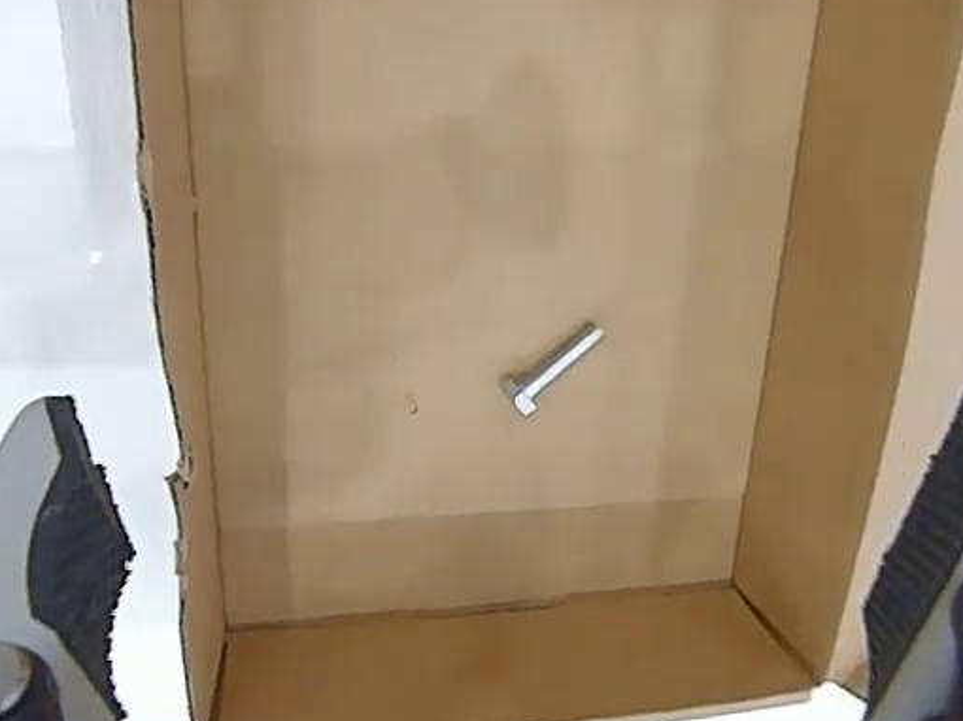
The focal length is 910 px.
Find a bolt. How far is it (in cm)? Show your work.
Location: (544, 367)
Opposite edges: (512, 402), (592, 322)
Apparent size = sqrt((592 - 512)**2 + (402 - 322)**2) = 113 px
Actual size ~ 4.0 cm
Distance from the camera = focal length * actual size / apparent size = 910 * 4.0 / 113 = 32.2 cm
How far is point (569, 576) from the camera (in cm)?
36.0
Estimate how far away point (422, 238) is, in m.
0.300
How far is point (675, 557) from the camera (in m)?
0.368
